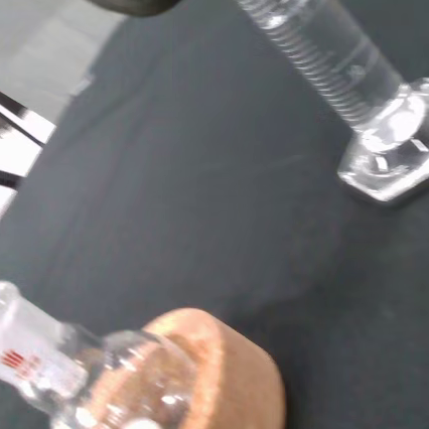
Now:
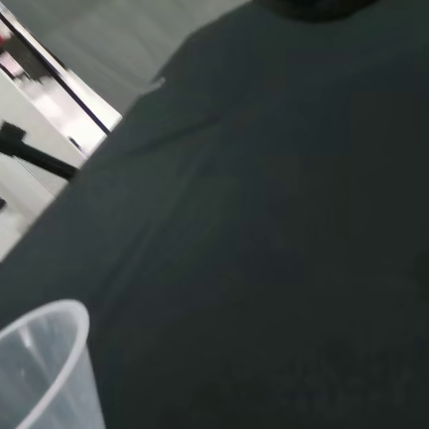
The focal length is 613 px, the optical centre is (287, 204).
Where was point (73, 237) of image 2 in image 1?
[19, 230]
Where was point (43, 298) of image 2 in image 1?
hidden
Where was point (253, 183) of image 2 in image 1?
[172, 131]
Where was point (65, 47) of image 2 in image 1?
[9, 85]
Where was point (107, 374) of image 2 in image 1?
hidden
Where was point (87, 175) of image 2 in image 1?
[29, 177]
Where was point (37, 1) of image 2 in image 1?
out of view
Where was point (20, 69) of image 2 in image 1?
out of view
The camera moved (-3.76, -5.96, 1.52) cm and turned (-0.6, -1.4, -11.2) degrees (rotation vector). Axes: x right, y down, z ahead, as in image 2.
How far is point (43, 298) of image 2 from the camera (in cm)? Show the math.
Match in image 1: hidden, so can't triangulate
Depth ≈ 50.9 cm
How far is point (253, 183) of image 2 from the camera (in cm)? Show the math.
Match in image 1: (172, 131)
Lens distortion: small
Without the rotation = (172, 131) rotated by (0.6, 1.4, 11.2) degrees = (204, 105)
Parallax in y = 105 - 183 = -78 px
Pixels from centre = 105 - 204 = -99 px
Depth = (focal length × move down - pixels from centre × move ahead) / parallax = (613 × (-5.96) - (-99) × 1.52) / (-78) = (-3653.48 - (-150.48)) / (-78) = -3503 / (-78) = 44.9 cm
